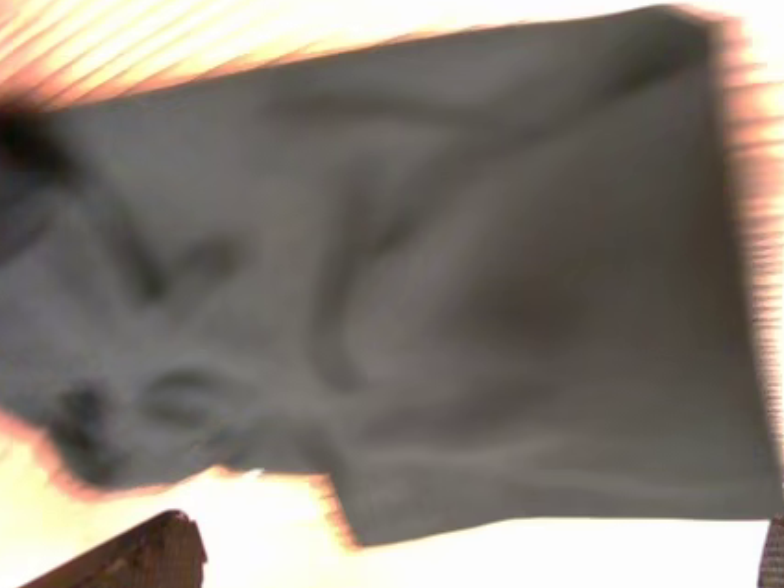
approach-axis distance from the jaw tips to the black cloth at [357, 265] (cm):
15.8
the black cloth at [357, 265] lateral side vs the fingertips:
left
